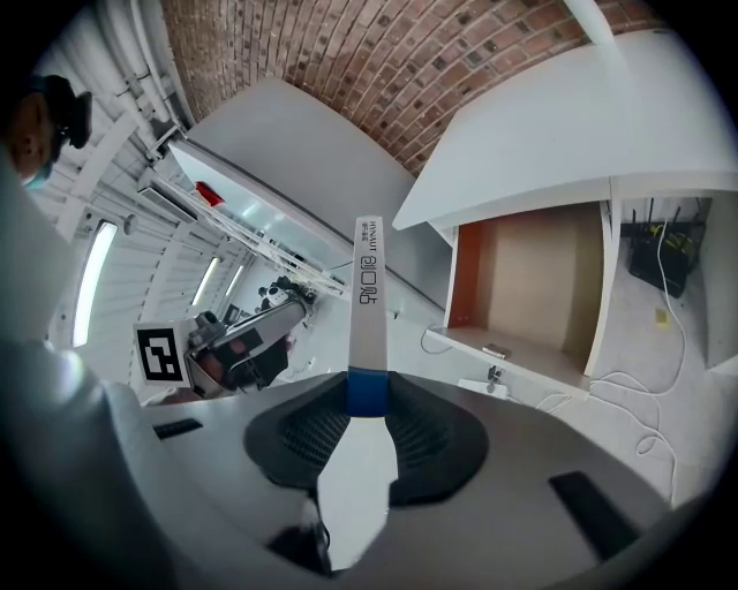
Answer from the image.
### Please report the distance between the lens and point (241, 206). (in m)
0.608m

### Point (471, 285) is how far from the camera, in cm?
40.8cm

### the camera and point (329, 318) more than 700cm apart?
no

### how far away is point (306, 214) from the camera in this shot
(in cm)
54.2cm

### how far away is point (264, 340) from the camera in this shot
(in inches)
6.9in

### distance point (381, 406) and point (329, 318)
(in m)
2.953m

